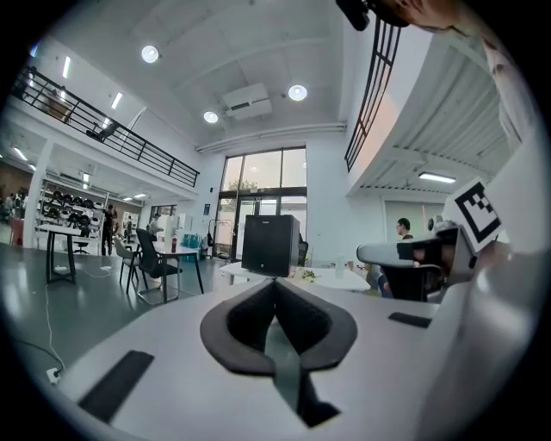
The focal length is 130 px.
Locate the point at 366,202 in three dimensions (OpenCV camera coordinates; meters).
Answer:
(2.960, -0.418, 3.666)

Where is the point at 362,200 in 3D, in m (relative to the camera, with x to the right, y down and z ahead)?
(2.827, -0.503, 3.715)

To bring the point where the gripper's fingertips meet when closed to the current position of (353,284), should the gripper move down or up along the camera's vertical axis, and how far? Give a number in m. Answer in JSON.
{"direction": "down", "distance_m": 0.473}

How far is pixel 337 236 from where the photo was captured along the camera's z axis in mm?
3773

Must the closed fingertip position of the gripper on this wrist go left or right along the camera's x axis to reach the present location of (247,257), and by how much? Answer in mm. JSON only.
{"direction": "left", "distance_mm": 250}

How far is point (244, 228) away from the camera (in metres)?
1.182

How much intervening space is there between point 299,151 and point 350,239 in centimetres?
386.8

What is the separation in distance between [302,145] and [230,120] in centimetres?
347.8

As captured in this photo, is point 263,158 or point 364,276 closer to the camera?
point 364,276

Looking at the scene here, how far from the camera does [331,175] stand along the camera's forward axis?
409.9 centimetres

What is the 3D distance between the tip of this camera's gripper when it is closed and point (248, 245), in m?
1.079

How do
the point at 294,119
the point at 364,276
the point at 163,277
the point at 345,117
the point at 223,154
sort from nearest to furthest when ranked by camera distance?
the point at 163,277 < the point at 364,276 < the point at 345,117 < the point at 294,119 < the point at 223,154

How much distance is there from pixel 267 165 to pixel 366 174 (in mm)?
3809

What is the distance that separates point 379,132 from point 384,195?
9.243 feet

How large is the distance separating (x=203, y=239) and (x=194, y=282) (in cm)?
265.2

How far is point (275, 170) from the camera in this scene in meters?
5.054

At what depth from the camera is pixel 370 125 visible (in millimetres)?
1901

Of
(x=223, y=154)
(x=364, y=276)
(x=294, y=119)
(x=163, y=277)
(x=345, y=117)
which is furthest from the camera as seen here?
(x=223, y=154)

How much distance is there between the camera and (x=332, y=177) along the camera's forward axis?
4084 millimetres

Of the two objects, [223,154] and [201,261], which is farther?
[223,154]

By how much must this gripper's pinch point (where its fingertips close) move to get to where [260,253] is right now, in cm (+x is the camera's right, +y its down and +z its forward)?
(-12.7, 27.3, 97.9)

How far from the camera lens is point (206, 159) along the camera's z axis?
575.8 cm

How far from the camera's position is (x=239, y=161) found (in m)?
5.644

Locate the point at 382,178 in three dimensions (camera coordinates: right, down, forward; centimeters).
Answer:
(299.3, -102.6, 290.9)

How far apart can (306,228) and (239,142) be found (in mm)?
4564

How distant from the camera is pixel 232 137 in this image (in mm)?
4885

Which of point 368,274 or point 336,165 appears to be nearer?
point 368,274
